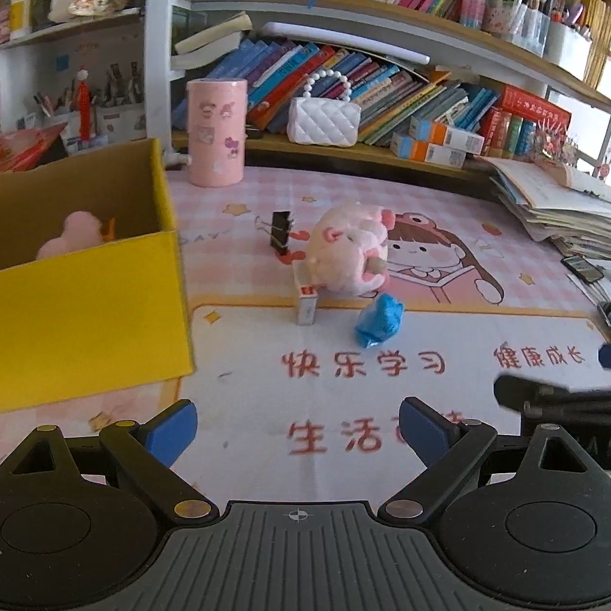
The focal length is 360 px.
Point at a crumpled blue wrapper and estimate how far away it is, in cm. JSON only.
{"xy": [378, 318], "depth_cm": 27.8}
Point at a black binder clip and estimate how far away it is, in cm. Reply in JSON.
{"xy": [280, 230], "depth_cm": 37.4}
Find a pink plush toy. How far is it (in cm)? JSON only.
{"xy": [349, 255], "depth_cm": 27.2}
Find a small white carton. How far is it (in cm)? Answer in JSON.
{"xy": [306, 297], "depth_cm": 28.9}
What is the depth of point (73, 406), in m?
0.22
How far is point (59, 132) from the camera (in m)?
0.51
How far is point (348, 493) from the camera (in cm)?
20.2
